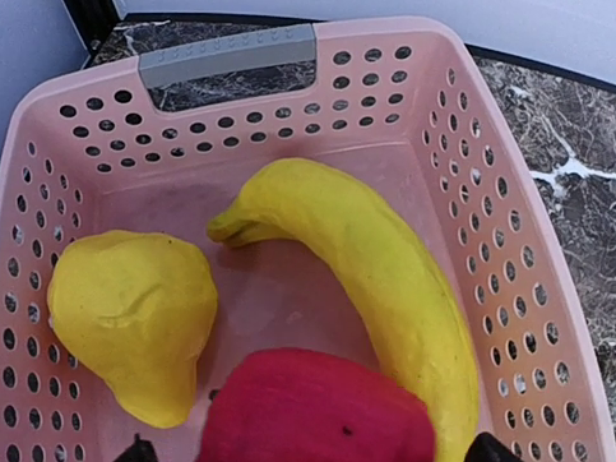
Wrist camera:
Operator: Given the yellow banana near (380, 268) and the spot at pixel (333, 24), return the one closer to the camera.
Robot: The yellow banana near (380, 268) is nearer the lens.
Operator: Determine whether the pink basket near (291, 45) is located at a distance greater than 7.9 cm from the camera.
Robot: Yes.
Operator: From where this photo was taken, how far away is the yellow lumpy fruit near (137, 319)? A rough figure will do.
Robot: Estimated at 15 cm.
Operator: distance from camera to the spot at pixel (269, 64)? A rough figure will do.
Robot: Approximately 19 cm.
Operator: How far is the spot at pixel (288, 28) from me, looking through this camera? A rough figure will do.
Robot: Depth: 18 cm.
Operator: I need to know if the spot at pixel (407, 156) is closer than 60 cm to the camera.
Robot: Yes.
